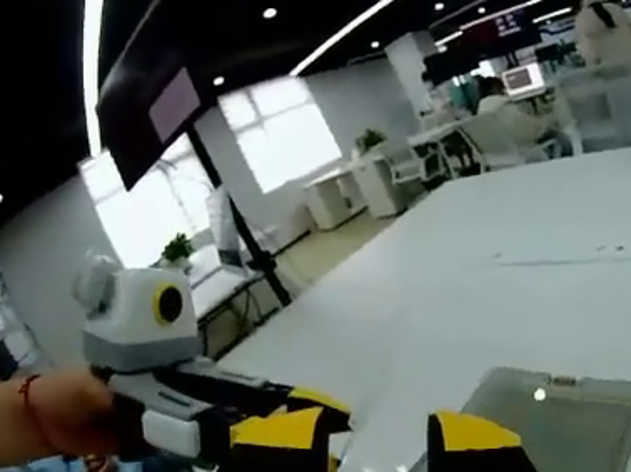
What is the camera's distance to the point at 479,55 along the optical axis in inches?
90.55

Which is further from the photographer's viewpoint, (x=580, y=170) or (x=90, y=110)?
(x=90, y=110)

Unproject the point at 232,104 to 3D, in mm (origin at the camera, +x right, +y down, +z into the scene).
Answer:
(-1343, -2041, 5166)

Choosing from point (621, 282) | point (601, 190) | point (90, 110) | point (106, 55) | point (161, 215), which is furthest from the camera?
point (161, 215)

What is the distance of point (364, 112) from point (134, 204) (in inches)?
163.90

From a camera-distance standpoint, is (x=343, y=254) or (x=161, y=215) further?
(x=161, y=215)

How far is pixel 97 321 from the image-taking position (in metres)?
0.185

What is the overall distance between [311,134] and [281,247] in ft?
6.361

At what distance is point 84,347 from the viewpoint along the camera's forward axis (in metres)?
0.189

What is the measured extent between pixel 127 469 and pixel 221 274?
73.0 cm

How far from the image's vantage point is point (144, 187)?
448.7cm

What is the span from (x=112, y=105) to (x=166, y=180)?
12.884 feet

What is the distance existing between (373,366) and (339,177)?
14.557 ft

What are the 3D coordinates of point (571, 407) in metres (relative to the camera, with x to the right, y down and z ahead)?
(0.211, 0.146, 0.213)

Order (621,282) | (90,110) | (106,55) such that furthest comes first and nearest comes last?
(90,110) > (106,55) > (621,282)

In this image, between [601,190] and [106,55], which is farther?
[106,55]

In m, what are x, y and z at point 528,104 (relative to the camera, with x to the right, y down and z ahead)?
(1.608, -1.073, 2.259)

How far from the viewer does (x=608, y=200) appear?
50.6 centimetres

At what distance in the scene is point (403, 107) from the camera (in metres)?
6.213

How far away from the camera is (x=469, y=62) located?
9.869ft

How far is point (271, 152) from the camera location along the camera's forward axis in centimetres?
535.0

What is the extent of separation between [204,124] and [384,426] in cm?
527.3

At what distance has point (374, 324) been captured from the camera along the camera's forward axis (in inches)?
22.73
